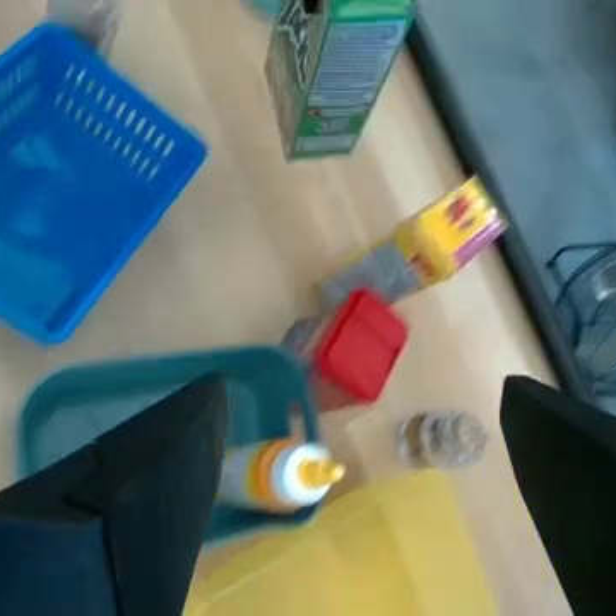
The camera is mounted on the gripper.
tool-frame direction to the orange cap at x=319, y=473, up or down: down
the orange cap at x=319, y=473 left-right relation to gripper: left
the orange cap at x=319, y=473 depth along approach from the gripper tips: 0.125 metres
